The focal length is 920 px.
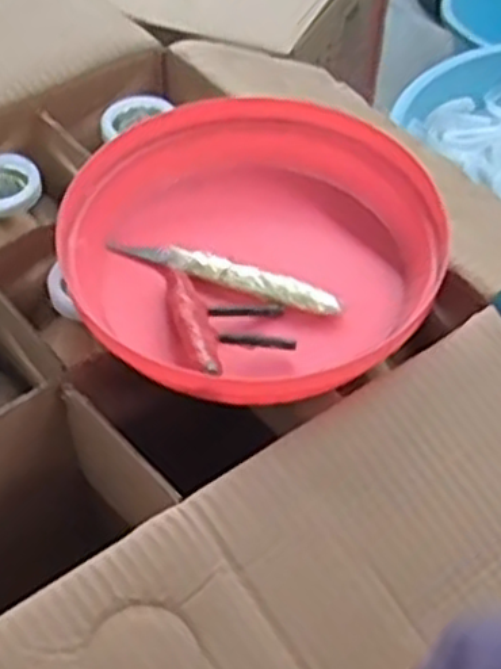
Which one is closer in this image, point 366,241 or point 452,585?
point 452,585

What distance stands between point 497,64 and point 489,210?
0.37 metres

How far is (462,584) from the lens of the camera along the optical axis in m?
0.48

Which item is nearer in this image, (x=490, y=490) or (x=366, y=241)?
(x=490, y=490)

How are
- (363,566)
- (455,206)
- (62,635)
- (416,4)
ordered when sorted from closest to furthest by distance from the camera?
(62,635)
(363,566)
(455,206)
(416,4)

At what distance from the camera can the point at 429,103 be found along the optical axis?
94.0 cm

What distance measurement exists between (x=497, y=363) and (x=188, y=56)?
14.37 inches

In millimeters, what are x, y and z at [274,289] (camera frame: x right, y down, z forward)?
(14, -26, 564)

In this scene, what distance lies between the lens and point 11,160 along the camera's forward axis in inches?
25.92

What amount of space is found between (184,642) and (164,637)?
0.034 feet

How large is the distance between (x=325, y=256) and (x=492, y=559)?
22.1 cm

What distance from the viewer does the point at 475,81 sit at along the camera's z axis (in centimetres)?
100.0

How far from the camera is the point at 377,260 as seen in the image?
0.59m

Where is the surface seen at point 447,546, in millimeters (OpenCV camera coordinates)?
(107, 115, 489)

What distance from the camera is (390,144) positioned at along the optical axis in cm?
59.5

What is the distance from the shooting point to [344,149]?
2.009ft

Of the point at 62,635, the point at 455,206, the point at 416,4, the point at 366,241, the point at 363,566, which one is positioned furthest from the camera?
the point at 416,4

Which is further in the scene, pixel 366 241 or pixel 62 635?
pixel 366 241

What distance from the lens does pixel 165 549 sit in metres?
0.45

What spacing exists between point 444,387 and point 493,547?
94 mm

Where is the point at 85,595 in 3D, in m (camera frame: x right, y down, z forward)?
(-0.079, 0.126, 0.429)

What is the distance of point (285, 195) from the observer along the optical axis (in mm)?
627
